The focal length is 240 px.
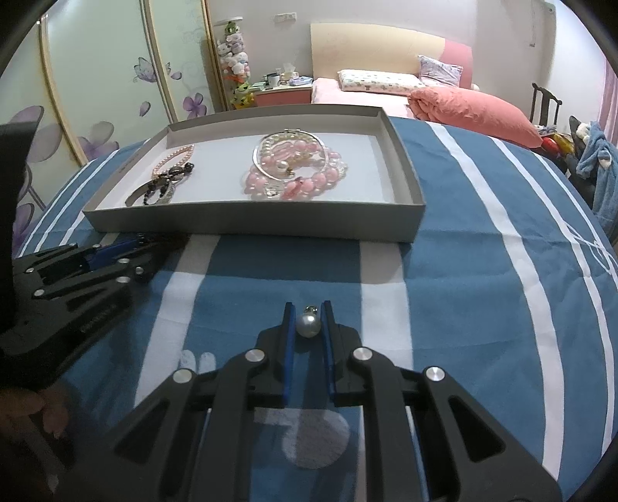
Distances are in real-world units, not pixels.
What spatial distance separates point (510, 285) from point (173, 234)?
0.866 ft

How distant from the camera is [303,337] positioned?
12.1 cm

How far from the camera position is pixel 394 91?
1323 mm

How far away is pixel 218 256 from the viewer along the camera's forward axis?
0.523 feet

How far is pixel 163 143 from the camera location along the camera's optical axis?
291mm

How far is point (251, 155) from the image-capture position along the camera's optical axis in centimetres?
24.6

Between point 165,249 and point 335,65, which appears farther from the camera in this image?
point 335,65

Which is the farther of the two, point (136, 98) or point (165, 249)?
point (136, 98)

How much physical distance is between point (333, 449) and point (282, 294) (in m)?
0.09

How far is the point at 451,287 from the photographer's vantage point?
13.2cm

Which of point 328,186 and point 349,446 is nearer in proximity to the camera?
point 349,446

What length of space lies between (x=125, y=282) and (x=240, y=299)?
0.07 meters

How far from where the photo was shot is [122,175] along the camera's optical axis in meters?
0.22

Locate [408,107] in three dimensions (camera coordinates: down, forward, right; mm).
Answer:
(-888, 1169, 615)

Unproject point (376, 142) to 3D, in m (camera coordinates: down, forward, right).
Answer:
(-0.129, 0.251, 0.080)

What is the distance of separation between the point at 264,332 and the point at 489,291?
0.15 m

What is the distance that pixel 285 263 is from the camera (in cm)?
15.2

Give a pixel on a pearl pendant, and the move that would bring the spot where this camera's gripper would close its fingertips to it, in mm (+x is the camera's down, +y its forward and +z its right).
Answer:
(307,325), offset (1, -12, -1)
